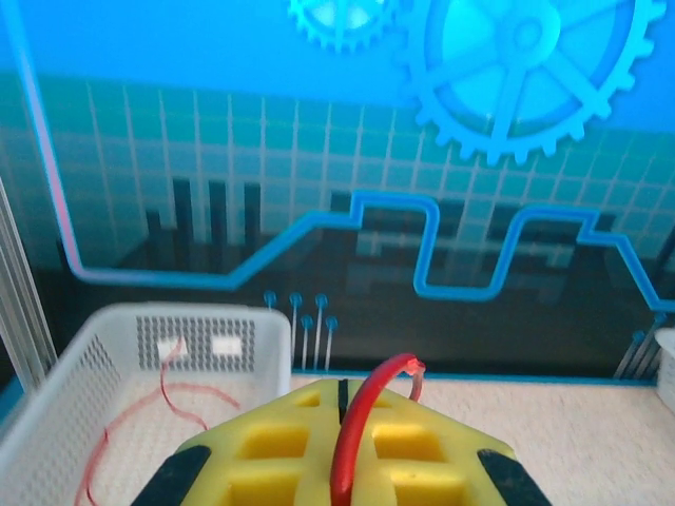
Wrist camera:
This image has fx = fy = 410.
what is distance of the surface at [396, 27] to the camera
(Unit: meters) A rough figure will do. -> around 0.43 meters
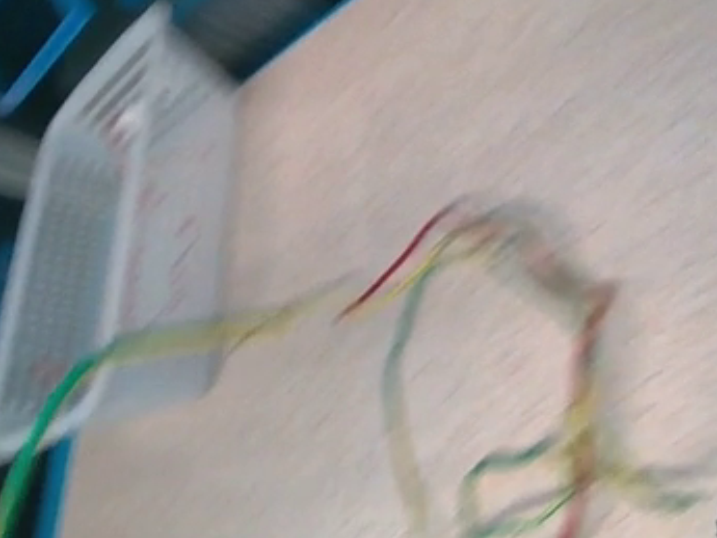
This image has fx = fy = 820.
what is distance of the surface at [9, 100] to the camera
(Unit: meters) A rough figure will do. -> around 0.82 meters
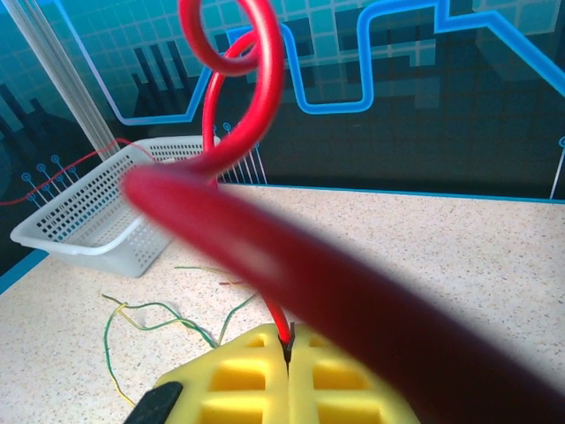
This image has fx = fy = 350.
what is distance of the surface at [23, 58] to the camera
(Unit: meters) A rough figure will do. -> around 0.71 meters
